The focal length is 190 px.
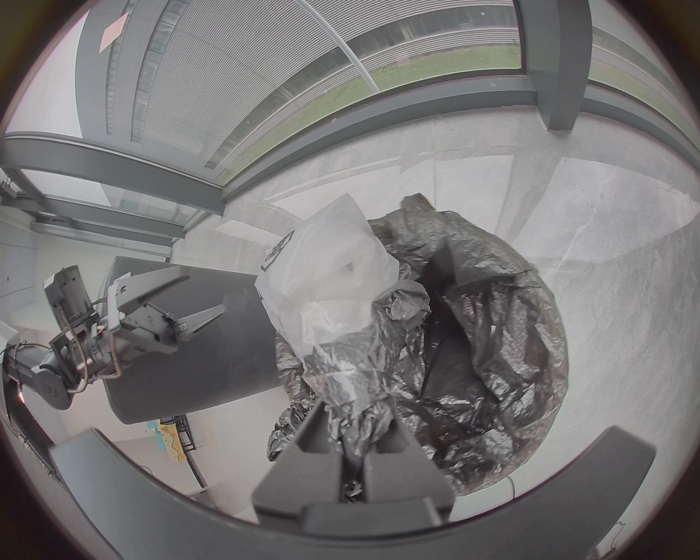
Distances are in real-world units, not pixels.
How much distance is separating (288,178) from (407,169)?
44.7cm

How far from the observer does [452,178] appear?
32.9cm

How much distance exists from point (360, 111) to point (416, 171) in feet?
0.872

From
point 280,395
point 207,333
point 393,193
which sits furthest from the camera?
point 280,395

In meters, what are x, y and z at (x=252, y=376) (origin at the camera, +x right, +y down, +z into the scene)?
(-0.204, 0.203, 0.346)

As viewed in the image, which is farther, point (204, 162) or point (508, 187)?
point (204, 162)

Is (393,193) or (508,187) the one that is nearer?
(508,187)

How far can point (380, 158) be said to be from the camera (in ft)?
1.408

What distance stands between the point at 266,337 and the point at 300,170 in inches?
21.74

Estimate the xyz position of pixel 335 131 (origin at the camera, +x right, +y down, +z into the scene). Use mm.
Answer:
(-42, -438, 464)

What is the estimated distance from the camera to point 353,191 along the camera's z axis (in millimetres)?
464

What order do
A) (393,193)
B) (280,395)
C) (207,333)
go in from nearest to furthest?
(207,333) < (393,193) < (280,395)

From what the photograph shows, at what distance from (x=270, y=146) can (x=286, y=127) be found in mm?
136

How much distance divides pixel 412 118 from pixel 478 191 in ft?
0.887

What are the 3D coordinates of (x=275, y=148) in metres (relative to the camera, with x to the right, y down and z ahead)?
(-0.290, -0.517, 0.621)

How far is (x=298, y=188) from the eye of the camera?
1.929 ft

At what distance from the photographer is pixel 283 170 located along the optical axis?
2.143 ft

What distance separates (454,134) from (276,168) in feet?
2.040

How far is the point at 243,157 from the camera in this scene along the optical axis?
66.9 cm

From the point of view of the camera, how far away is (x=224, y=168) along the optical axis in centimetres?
74.1

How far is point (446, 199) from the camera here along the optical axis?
336 millimetres

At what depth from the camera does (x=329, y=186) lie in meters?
0.511
